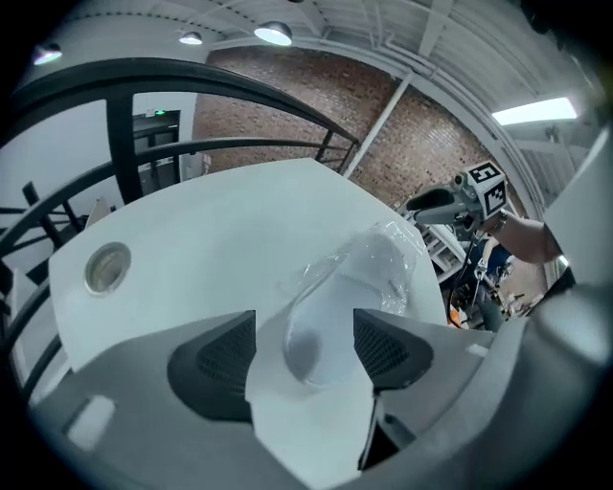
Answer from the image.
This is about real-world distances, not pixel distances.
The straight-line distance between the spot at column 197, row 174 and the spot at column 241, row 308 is 540 cm.
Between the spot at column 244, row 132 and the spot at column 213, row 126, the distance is 141 cm.
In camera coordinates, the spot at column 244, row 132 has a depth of 302 cm.
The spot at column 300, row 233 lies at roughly 24 cm from the camera.
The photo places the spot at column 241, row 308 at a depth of 13 cm.
